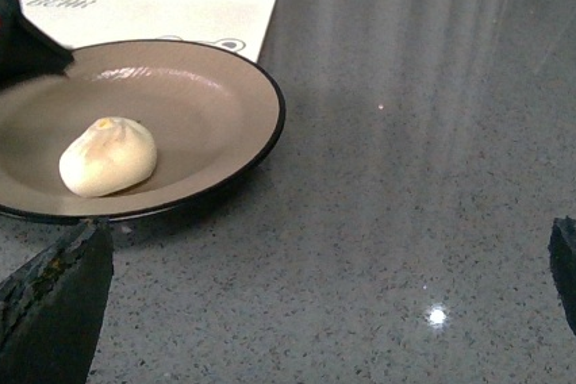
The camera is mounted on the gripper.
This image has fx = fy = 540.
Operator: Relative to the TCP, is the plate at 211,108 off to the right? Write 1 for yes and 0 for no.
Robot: 0
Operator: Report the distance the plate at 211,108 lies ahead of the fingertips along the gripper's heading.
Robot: roughly 11.1 in
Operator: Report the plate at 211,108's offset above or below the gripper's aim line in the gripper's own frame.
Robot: down 5.3 in
